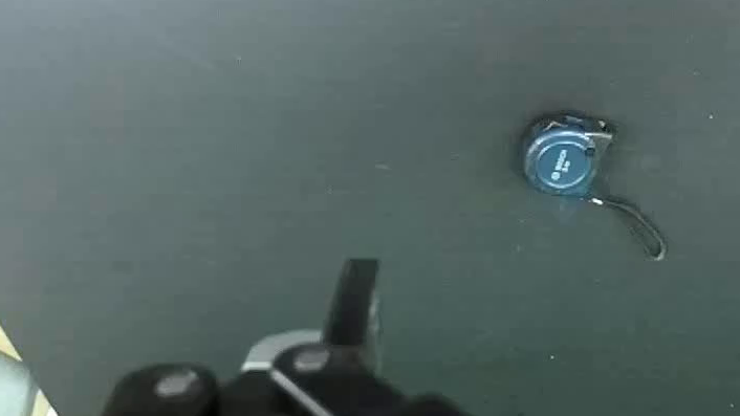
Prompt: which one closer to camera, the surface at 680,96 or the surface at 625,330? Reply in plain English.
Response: It's the surface at 680,96.

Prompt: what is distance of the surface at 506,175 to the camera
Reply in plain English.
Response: I'd estimate 628 mm.

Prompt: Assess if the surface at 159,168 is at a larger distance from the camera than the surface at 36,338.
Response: No.

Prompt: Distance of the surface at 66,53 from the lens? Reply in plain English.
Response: About 631 mm.

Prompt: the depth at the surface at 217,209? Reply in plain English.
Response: The depth is 695 mm.

